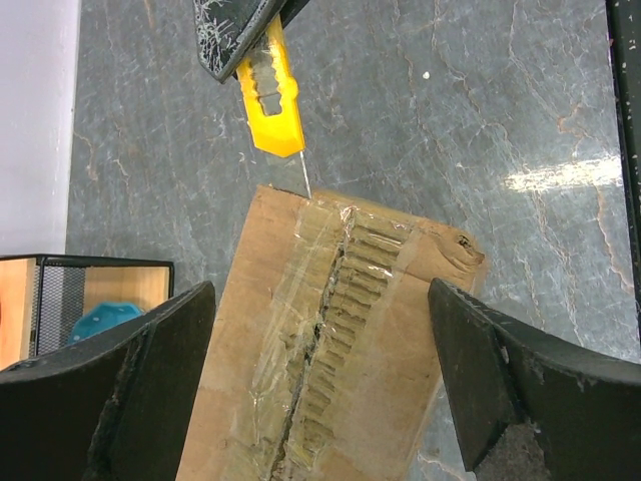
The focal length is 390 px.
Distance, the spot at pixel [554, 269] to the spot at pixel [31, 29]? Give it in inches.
31.0 in

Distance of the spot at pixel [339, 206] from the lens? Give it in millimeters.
169 mm

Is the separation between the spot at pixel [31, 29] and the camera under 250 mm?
No

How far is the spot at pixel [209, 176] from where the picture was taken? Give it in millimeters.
489 mm

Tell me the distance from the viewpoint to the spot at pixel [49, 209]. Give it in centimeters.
60.8 cm

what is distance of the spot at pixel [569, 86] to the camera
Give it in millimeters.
332 mm

